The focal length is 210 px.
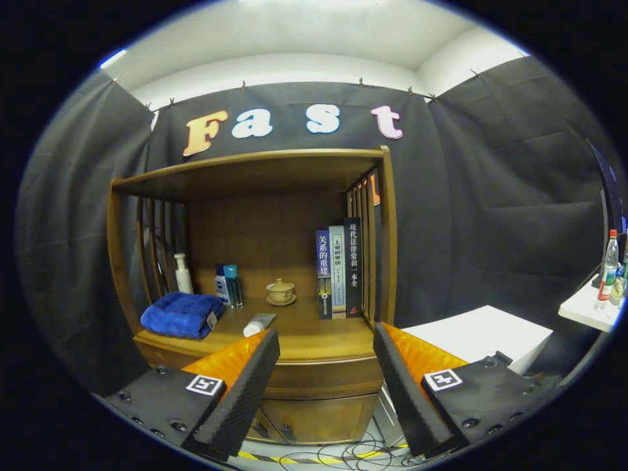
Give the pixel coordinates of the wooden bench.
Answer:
(318, 337)

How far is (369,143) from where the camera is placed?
3.518 feet

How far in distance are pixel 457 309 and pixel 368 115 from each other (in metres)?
1.417

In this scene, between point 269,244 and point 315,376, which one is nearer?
point 315,376

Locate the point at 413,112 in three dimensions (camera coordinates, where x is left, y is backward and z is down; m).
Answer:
(-0.624, -1.062, -0.924)

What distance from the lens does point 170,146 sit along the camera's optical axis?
0.988 m

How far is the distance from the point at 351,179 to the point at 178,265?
0.569 meters

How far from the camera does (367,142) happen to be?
42.22 inches

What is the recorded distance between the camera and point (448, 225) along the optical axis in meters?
1.022

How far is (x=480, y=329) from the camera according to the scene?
0.471m

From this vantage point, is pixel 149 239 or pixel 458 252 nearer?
pixel 149 239

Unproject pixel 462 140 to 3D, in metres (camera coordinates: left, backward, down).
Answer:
(-0.853, -0.912, -0.657)

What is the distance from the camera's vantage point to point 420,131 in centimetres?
105.5

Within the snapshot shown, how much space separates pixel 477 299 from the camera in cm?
86.9

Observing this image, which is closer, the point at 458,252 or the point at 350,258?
the point at 350,258

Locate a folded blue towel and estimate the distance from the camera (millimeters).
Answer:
(182, 315), 392 millimeters

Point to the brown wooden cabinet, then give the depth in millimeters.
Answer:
(318, 382), 316 millimeters

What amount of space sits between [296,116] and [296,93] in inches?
8.63

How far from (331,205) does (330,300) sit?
33.8 centimetres

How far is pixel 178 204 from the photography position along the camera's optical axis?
23.82 inches
